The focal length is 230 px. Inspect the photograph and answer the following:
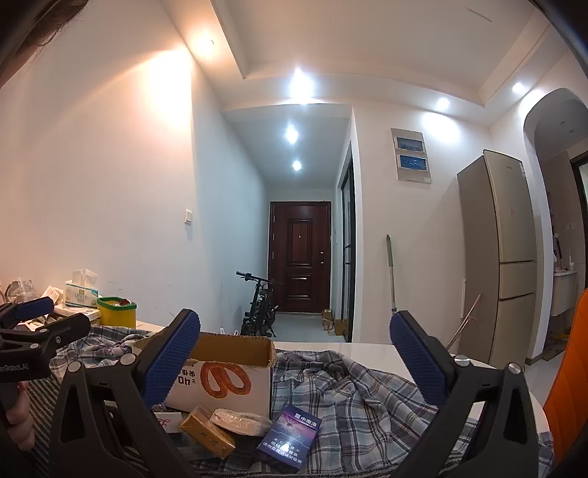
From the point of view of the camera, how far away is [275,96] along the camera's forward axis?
1.78m

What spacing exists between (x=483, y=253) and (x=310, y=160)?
2558 millimetres

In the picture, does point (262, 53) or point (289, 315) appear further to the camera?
point (289, 315)

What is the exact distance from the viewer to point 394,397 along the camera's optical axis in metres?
0.27

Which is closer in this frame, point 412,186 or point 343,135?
point 412,186

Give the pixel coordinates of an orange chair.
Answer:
[570,386]

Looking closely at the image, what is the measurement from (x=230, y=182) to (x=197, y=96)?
3.492 feet

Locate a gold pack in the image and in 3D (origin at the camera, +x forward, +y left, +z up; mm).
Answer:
(207,430), at (157, 85, -184)

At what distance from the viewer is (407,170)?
1.63 metres

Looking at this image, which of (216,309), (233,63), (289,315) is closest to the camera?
(233,63)

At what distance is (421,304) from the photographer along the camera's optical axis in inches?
59.76

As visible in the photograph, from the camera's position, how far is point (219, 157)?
1.98 m

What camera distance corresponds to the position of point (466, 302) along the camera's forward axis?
1.44 meters

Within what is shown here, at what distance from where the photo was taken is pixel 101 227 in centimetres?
71.7

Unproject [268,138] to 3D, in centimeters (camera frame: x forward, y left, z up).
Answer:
(255.0, 30.2, 131.0)

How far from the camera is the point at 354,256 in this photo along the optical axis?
2583 millimetres

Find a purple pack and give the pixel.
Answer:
[288,441]

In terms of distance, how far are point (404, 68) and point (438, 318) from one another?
7.051 feet

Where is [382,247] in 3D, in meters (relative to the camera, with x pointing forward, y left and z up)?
(1.602, -0.671, -0.013)

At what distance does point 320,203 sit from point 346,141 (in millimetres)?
2171

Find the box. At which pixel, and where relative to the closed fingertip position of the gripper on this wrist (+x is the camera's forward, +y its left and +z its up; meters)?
[223,374], offset (0.118, 0.090, -0.130)
